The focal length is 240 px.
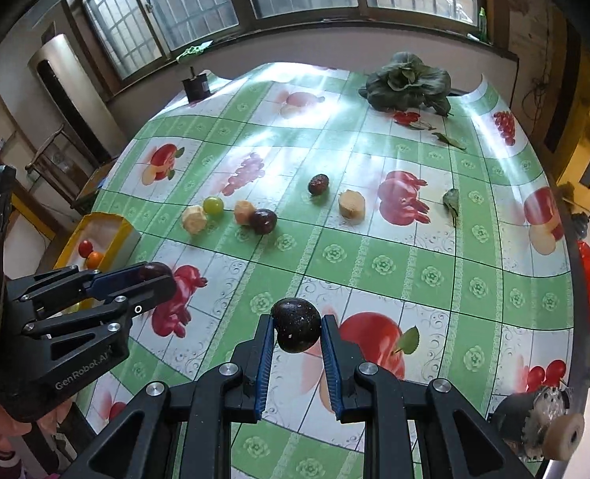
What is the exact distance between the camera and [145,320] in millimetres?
234

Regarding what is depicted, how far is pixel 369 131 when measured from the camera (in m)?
0.347

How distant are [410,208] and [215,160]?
308 mm

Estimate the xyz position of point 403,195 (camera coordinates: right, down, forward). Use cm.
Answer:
(12.6, -5.3, 26.2)

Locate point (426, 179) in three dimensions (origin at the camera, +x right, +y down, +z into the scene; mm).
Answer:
(166, -79, 270)

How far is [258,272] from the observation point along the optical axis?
24.2 centimetres

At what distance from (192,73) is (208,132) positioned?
220 millimetres

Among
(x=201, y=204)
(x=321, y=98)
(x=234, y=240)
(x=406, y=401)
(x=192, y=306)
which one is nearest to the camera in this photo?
(x=406, y=401)

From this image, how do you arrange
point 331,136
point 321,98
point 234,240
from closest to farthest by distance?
1. point 234,240
2. point 331,136
3. point 321,98

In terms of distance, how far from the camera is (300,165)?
1.059 feet

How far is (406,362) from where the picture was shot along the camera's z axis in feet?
0.544

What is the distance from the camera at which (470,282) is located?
188 mm

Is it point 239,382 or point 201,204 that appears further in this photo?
point 201,204

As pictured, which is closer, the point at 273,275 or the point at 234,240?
the point at 273,275

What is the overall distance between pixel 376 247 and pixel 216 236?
0.596 feet

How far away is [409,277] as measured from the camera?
8.17 inches

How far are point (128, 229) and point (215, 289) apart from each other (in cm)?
17.9

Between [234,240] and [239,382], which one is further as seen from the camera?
[234,240]

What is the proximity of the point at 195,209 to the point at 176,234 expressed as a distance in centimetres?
5.4

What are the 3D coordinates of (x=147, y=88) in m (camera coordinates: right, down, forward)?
(-1.029, -1.110, 1.252)

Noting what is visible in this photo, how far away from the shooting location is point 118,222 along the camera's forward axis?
31.2 centimetres

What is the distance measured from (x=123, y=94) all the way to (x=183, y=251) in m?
1.941

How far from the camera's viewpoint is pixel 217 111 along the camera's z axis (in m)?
0.416
